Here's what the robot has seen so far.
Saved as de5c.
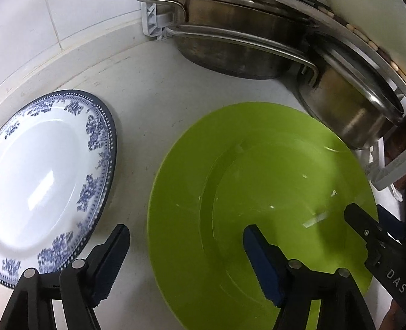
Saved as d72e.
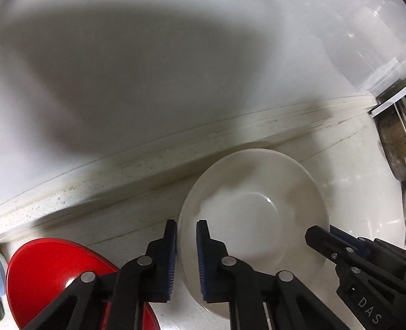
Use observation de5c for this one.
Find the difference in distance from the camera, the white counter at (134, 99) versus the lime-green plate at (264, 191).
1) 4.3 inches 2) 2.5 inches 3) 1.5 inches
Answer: 3
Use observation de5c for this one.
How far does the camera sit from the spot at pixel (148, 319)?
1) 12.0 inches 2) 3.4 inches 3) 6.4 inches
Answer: 2
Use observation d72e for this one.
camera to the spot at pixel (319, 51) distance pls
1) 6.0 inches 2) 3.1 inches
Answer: 2
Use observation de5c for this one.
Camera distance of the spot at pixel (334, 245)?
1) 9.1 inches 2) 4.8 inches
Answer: 2
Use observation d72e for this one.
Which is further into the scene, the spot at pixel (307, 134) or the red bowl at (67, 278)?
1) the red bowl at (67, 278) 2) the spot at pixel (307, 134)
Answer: 2
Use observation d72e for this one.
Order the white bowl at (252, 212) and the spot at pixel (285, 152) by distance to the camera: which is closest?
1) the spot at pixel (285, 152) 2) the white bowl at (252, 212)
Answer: 2
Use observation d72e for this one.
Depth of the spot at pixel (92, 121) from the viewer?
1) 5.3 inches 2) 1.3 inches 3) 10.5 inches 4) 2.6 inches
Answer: 4
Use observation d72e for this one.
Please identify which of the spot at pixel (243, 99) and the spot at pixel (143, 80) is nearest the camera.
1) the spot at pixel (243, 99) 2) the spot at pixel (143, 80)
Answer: 2
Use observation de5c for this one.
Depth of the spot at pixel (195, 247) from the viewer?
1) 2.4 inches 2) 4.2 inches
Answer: 2
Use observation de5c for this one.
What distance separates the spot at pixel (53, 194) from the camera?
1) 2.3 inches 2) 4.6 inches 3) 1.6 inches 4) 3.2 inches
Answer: 2
